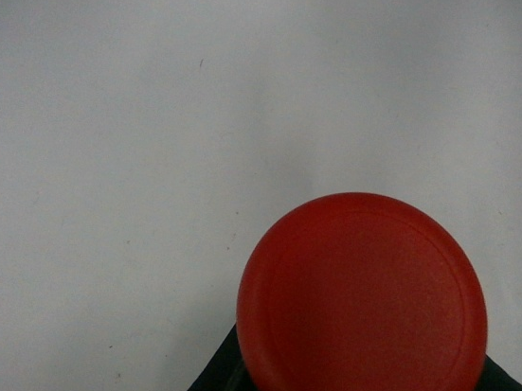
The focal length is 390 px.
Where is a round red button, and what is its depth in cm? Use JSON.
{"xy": [361, 309], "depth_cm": 6.3}
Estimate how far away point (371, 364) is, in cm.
5.9
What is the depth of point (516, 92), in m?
0.170
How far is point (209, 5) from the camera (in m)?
0.188
